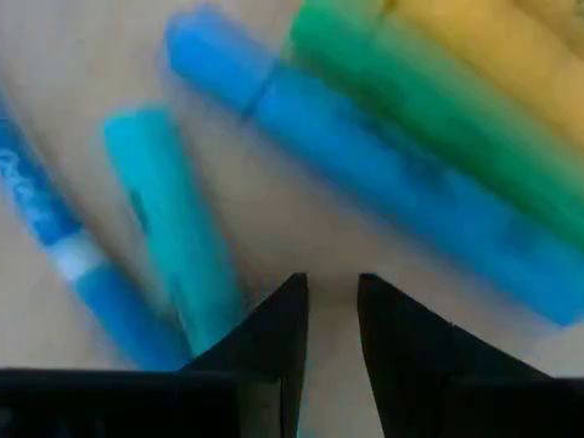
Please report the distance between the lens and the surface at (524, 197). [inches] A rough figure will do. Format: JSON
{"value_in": 4}

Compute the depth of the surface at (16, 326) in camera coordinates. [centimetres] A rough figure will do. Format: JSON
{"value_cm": 11}

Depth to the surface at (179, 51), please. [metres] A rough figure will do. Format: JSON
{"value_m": 0.10}

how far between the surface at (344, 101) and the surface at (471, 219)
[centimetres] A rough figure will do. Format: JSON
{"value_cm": 4}

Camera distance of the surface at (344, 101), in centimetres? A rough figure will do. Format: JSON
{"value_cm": 10}

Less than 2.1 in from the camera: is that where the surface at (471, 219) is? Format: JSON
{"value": false}

